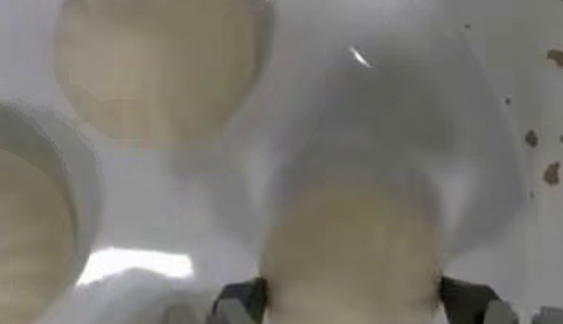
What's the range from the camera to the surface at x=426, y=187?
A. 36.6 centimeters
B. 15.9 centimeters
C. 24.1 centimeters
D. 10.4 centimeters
C
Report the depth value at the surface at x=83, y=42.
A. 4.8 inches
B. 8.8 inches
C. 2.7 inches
B
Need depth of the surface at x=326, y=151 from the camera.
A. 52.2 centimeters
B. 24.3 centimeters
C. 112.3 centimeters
B
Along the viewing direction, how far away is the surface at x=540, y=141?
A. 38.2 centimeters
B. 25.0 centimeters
B
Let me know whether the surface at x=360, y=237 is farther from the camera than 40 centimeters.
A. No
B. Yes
A
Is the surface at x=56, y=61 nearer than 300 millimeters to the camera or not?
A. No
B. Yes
B
